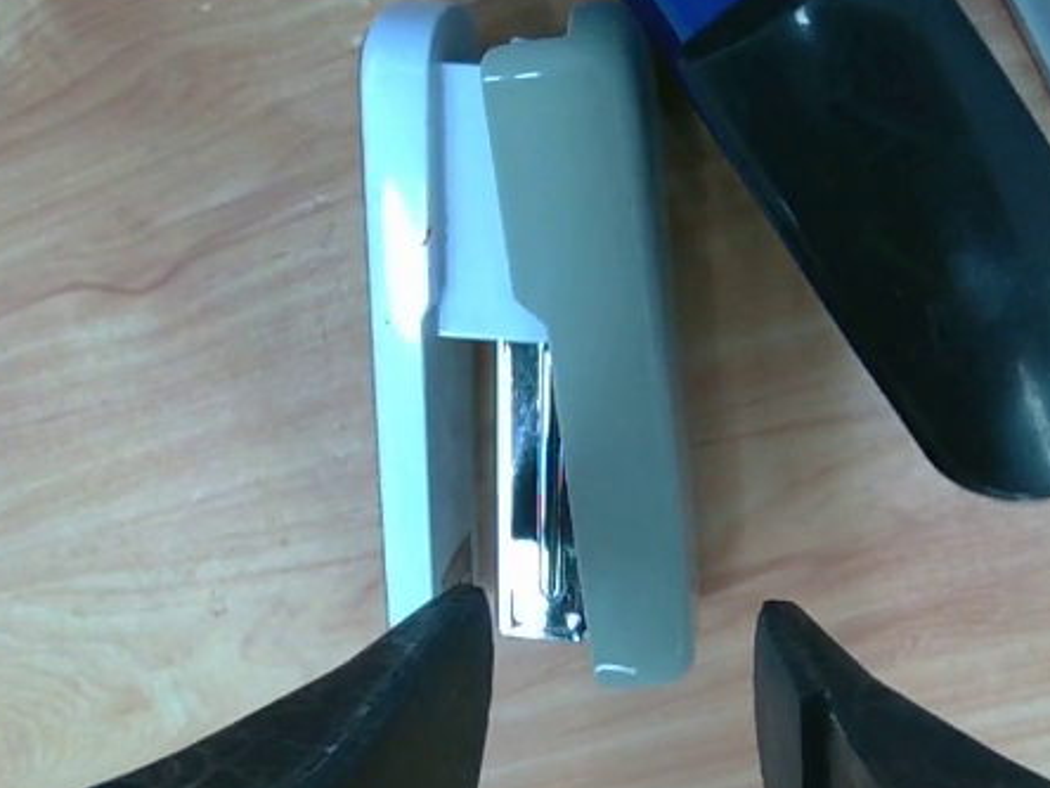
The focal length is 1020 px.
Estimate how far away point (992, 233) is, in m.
0.101
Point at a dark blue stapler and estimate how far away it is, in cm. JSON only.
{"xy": [921, 235], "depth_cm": 10.2}
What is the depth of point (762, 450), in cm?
17.6
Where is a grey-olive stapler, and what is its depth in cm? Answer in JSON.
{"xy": [578, 330], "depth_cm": 14.1}
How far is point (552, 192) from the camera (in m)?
0.134
